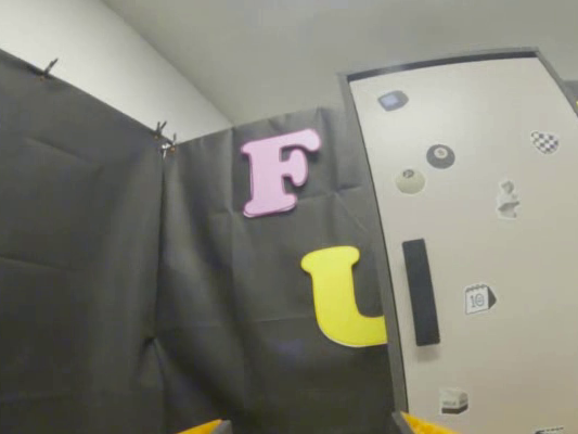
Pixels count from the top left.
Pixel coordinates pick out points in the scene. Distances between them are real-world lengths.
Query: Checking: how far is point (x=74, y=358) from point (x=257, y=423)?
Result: 57.5 cm
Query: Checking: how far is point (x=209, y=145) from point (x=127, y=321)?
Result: 81.1 cm
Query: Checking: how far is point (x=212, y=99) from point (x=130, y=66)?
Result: 98.1 cm
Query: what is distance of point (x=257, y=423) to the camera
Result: 85.3 cm
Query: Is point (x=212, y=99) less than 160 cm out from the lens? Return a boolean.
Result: false
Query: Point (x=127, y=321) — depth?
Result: 95.6 cm
